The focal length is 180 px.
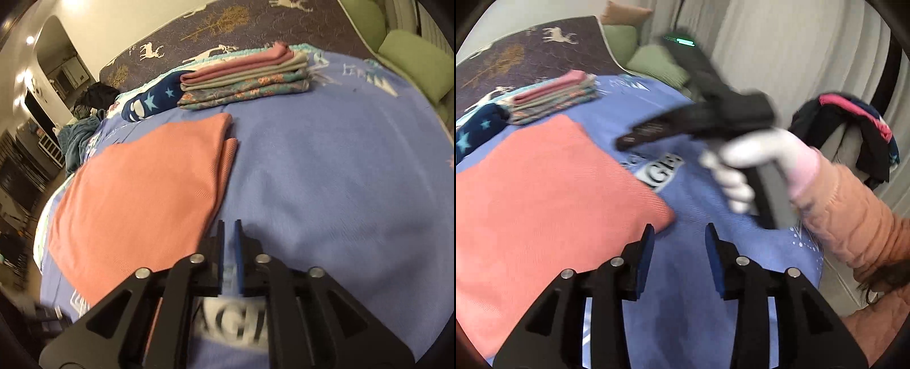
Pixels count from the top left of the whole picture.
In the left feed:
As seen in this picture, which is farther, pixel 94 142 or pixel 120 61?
pixel 120 61

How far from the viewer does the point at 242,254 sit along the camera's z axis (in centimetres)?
8.6

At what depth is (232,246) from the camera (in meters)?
0.123

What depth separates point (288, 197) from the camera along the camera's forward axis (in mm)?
133

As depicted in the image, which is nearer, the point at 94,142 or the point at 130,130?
the point at 130,130

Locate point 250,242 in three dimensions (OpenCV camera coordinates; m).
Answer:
(0.013, 0.036, 0.097)

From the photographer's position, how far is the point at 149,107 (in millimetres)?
434

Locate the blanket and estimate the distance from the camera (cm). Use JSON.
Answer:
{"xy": [326, 170], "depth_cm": 13.7}

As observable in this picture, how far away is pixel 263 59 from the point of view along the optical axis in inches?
8.94

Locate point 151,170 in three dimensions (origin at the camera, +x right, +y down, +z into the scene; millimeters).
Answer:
(-98, -13, 211)

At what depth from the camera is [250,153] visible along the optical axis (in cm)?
17.6

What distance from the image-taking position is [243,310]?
0.092 meters

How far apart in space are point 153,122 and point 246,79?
0.669ft

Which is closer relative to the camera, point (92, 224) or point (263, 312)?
point (263, 312)

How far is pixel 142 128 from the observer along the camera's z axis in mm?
329

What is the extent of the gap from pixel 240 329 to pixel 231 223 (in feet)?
0.271

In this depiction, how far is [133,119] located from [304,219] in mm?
608

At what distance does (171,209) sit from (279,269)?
4.55 inches
